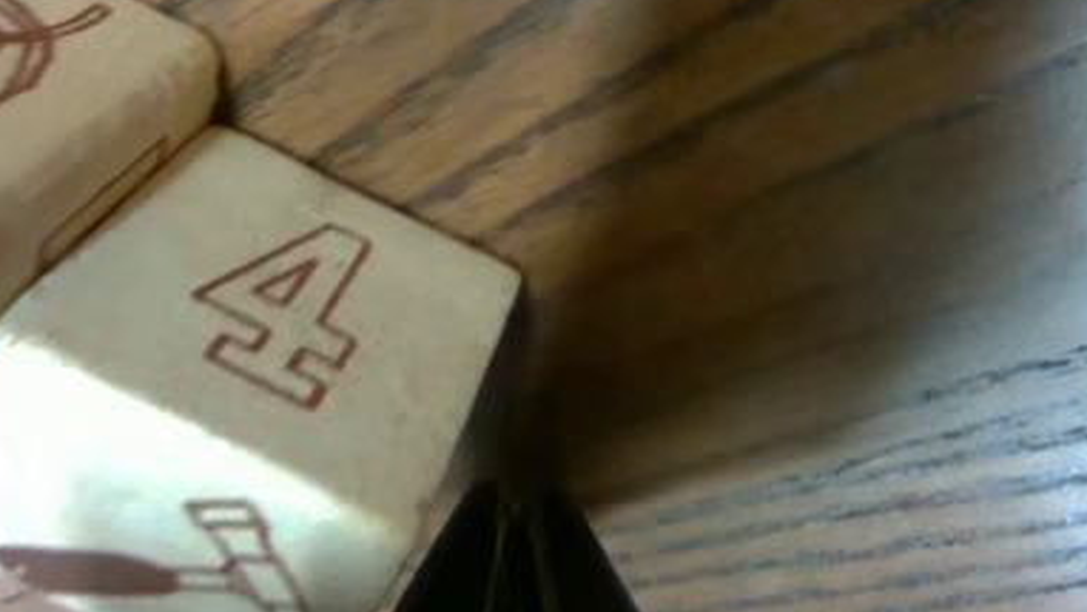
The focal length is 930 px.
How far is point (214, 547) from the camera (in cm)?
6.1
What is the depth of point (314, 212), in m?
0.075
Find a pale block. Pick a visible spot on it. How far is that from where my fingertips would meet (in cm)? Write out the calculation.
Where the fingertips would meet: pixel (510, 532), depth ~ 9.5 cm
Pale block: pixel (231, 365), depth ~ 6.0 cm
Forward = object depth - fingertip depth = 6.0 - 9.5 = -3.5 cm
Right of the fingertips ~ -1.8 cm
Down from the fingertips ~ -2.4 cm
Total distance = sqrt(forward**2 + right**2 + down**2) = sqrt((-3.5)**2 + (-1.8)**2 + (-2.4)**2) = 4.6 cm
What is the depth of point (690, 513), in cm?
9.3
